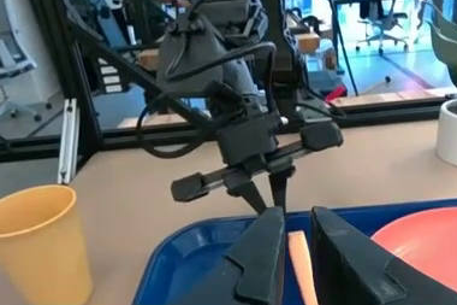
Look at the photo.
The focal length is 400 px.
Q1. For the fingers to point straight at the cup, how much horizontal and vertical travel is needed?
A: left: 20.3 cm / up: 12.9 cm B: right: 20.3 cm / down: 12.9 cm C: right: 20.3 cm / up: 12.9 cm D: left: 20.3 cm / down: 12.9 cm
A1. D: left: 20.3 cm / down: 12.9 cm

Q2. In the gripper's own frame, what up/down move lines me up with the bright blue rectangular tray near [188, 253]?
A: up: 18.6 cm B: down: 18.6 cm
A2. B: down: 18.6 cm

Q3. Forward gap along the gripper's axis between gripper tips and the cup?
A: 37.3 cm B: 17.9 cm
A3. B: 17.9 cm

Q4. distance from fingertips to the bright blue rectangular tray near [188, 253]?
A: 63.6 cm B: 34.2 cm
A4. B: 34.2 cm

